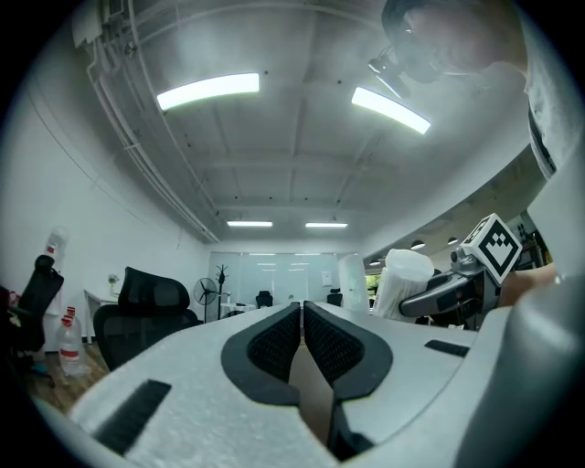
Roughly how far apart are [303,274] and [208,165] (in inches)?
152.11

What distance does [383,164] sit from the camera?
288.1 cm

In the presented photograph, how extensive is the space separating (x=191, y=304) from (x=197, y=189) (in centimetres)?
310.0

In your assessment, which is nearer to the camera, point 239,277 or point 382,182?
point 382,182

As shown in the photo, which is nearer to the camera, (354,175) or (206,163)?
(206,163)

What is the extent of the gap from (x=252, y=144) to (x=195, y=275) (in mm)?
3765

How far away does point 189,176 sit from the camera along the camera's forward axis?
2.620 metres

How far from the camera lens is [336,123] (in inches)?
81.16

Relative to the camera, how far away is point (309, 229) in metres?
4.952

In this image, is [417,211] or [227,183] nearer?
[417,211]

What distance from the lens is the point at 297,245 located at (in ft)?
15.184

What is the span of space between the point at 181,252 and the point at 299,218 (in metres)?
3.704

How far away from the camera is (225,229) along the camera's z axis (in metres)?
4.526

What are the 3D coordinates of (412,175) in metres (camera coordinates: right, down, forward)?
(2.823, -1.432, 2.638)

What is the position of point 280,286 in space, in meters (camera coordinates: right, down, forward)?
(-0.509, 1.597, 3.963)

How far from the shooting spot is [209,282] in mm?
3479

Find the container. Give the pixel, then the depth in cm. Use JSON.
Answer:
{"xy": [401, 282], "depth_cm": 16.5}

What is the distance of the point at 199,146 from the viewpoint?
2205 mm
